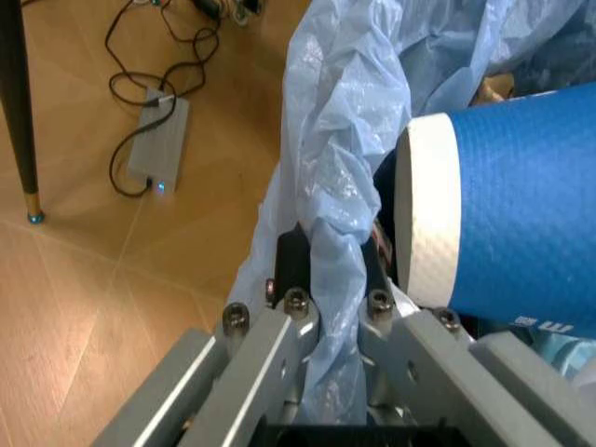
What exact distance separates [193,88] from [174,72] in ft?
0.259

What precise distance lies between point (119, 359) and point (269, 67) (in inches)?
39.78

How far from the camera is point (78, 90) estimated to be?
93.5 cm

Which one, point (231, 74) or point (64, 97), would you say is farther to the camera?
point (231, 74)

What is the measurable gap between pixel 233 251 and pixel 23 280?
0.519m

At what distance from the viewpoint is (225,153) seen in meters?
1.084

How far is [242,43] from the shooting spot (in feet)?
4.285

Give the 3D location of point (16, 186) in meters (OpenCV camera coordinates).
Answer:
(-0.729, -0.077, 0.784)

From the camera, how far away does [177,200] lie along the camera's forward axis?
950 mm

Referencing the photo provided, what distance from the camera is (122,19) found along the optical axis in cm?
108.7

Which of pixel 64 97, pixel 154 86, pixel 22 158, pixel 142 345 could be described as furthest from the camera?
pixel 154 86

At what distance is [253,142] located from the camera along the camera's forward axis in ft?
3.764

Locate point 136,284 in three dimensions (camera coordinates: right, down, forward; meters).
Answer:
(-0.436, 0.119, 0.827)

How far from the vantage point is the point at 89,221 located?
2.717 feet

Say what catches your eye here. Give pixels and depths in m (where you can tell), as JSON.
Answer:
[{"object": "power brick", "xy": [158, 140], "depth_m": 0.949}, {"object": "blue paper cup", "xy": [521, 214]}]

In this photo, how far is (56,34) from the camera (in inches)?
38.11

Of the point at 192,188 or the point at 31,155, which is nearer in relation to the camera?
the point at 31,155

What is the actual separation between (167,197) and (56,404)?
47.1cm
